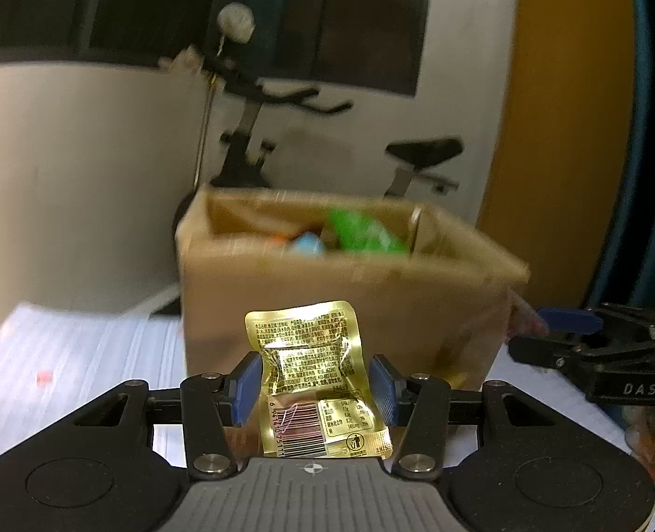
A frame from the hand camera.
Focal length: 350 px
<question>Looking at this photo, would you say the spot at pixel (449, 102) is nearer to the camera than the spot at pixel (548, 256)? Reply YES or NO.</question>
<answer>NO.</answer>
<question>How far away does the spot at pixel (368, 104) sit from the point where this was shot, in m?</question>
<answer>1.280</answer>
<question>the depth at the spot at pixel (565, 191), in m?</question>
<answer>0.578</answer>
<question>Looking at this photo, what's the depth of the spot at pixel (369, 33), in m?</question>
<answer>1.208</answer>
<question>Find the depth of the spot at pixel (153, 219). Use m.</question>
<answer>1.270</answer>
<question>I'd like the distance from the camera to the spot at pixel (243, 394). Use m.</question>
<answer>0.103</answer>
